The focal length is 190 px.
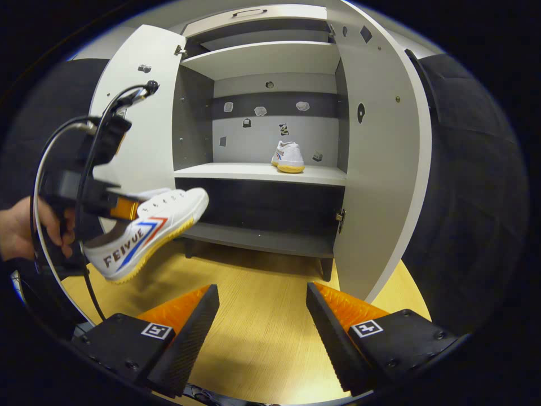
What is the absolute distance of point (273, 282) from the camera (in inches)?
18.46

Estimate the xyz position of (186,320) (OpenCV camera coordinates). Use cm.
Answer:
(-5.0, 8.0, 7.6)

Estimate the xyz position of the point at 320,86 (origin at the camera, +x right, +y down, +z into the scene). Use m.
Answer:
(0.197, -0.497, 0.516)

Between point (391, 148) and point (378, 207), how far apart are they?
0.082m

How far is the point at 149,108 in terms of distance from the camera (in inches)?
12.09

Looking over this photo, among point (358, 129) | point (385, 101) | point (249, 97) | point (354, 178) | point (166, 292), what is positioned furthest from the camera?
point (249, 97)

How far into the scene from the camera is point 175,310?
85 mm

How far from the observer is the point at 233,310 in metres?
0.357

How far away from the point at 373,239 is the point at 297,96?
0.616 metres

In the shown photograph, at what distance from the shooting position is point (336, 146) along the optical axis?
59.4 cm

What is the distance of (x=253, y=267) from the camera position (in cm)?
53.4

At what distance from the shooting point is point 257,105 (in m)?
0.594

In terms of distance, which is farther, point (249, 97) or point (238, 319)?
point (249, 97)

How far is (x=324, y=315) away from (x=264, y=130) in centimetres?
66.8

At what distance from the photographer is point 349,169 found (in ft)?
1.122

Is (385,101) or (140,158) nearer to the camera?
(385,101)

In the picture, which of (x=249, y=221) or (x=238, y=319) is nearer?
(x=238, y=319)

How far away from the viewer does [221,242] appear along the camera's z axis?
0.471 meters

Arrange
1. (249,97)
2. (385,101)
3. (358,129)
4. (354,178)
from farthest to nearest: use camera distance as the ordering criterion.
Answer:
1. (249,97)
2. (354,178)
3. (358,129)
4. (385,101)

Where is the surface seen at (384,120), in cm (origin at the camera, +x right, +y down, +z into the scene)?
(13.8, -11.2, 16.0)

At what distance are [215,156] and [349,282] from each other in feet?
2.261

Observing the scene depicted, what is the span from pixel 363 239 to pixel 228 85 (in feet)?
2.521

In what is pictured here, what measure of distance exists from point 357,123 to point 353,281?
30.3 centimetres
